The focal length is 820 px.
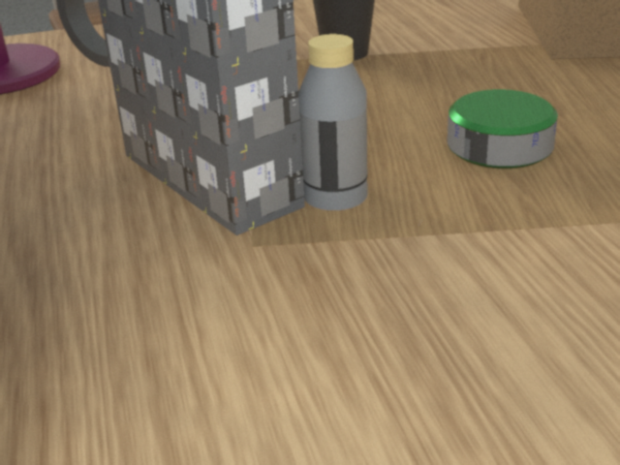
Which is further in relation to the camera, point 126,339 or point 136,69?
point 136,69

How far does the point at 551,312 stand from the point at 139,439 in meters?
0.25

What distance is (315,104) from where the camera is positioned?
557 mm

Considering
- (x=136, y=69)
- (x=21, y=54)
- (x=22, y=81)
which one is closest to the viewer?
(x=136, y=69)

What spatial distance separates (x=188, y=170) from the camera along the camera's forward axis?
0.60m

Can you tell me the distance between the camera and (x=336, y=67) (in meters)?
0.55

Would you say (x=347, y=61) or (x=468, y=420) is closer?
(x=468, y=420)

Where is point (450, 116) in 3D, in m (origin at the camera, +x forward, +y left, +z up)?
(0.652, -0.112, 0.092)

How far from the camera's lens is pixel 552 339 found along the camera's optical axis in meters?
0.46

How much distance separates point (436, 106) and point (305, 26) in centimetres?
27.8

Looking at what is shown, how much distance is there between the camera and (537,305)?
1.610ft

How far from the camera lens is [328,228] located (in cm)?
57.6

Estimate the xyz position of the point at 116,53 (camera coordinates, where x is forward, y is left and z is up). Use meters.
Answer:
(0.627, 0.147, 0.136)

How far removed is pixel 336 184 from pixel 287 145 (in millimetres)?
47

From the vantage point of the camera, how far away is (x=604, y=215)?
57.4 cm

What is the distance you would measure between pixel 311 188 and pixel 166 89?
0.12m

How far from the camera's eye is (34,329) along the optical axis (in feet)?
1.62
